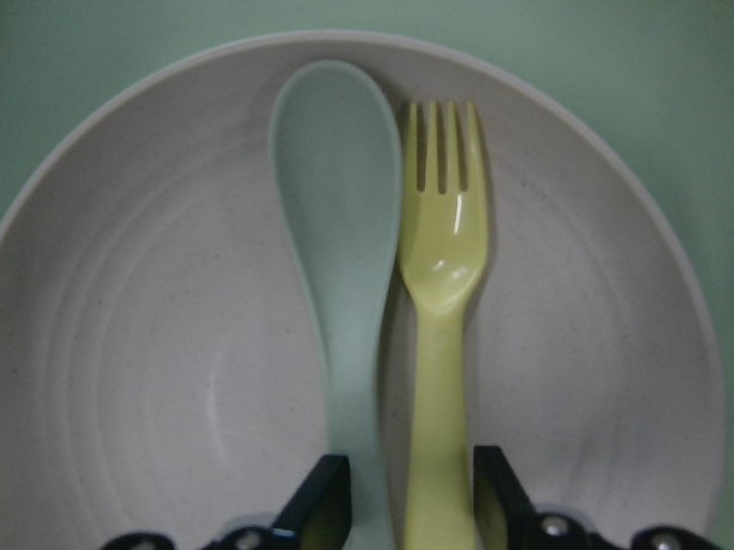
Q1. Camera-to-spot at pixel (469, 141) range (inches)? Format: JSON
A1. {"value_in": 6.0}

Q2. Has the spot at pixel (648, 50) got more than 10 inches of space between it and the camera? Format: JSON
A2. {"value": false}

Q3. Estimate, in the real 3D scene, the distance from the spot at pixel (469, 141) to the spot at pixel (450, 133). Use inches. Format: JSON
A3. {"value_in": 0.2}

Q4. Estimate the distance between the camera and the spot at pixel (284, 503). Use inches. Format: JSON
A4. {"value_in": 6.6}

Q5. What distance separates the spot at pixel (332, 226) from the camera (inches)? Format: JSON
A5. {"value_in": 6.0}

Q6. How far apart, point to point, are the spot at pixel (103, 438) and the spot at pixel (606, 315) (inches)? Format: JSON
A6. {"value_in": 5.9}

